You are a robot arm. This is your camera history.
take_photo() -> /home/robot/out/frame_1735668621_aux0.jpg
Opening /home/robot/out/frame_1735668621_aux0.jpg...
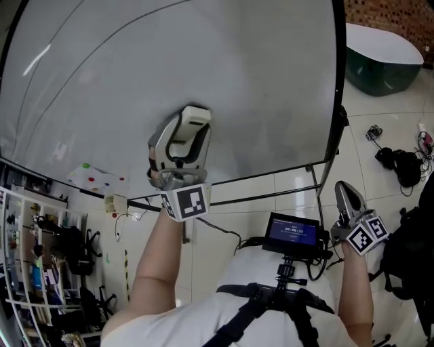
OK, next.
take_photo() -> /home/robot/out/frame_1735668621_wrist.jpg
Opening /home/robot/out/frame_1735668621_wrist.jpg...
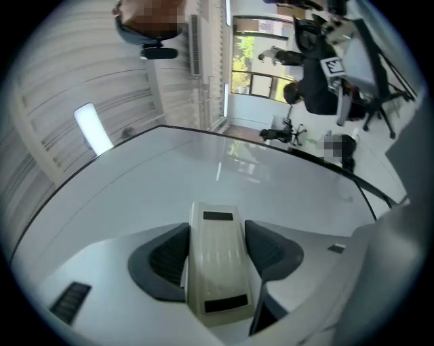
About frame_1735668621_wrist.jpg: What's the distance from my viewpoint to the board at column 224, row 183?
202 mm
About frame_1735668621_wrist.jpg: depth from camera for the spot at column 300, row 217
150 mm
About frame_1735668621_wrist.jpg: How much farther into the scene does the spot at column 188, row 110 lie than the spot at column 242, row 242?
2399 mm
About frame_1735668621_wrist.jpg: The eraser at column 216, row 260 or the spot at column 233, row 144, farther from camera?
the spot at column 233, row 144
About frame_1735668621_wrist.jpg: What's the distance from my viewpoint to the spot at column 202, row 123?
3231 mm
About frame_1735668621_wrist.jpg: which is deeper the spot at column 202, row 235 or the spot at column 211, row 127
the spot at column 211, row 127
